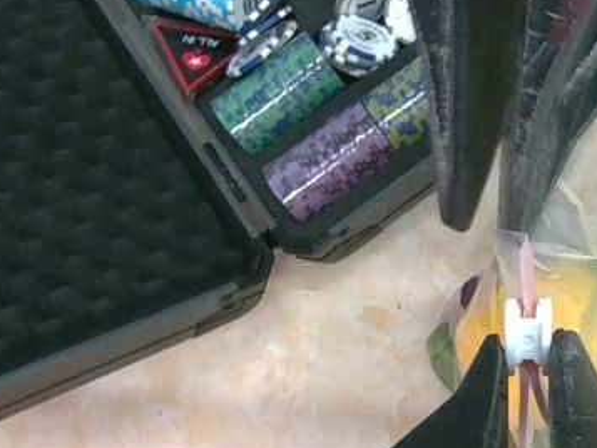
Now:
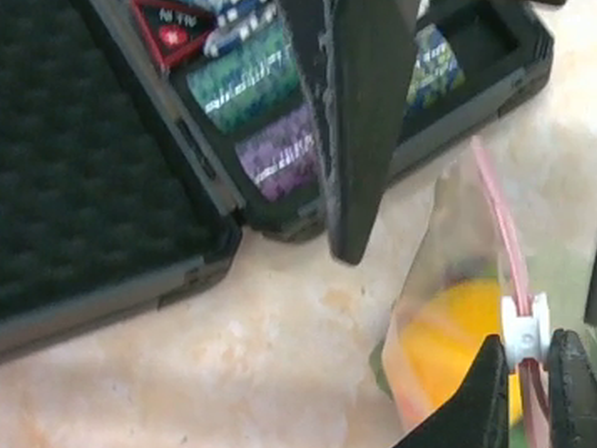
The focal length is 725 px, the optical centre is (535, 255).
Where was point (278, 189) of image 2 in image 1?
[307, 209]
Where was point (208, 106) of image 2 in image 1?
[233, 128]
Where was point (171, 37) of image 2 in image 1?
[194, 61]
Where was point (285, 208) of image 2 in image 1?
[315, 227]
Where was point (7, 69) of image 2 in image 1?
[38, 104]
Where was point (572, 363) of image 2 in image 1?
on the gripper
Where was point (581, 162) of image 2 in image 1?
out of view
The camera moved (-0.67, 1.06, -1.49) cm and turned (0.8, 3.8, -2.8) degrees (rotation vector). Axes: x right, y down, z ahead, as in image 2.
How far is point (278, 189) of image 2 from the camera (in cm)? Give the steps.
Same point in image 1: (307, 209)
Lens distortion: small
With the camera's turn undone = (307, 209) rotated by (-0.8, -3.8, 2.8) degrees = (256, 206)
Shift in x = 256 − 278 = -22 px
Pixels from centre = 256 − 535 = -279 px
Depth = (focal length × move right − pixels from centre × move ahead) / shift = (725 × (-0.67) − (-279) × (-1.49)) / (-22) = (-485.75 − 415.71) / (-22) = -901.46 / (-22) = 41.0 cm
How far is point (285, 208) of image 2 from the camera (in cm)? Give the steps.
Same point in image 1: (315, 227)
Lens distortion: small
With the camera's turn undone = (315, 227) rotated by (-0.8, -3.8, 2.8) degrees = (263, 224)
Shift in x = 263 − 285 = -22 px
Pixels from centre = 263 − 535 = -272 px
Depth = (focal length × move right − pixels from centre × move ahead) / shift = (725 × (-0.67) − (-272) × (-1.49)) / (-22) = (-485.75 − 405.28) / (-22) = -891.03 / (-22) = 40.5 cm
